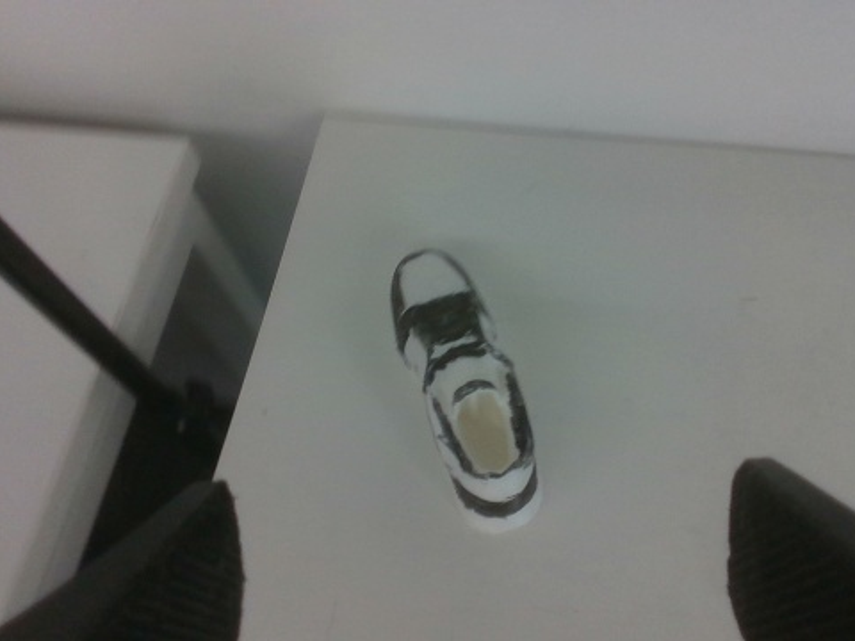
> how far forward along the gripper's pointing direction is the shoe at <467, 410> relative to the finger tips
About 254 mm
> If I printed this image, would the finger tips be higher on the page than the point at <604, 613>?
Yes
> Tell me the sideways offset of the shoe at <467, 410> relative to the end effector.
3 mm to the left
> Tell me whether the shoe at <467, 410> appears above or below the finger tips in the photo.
Above
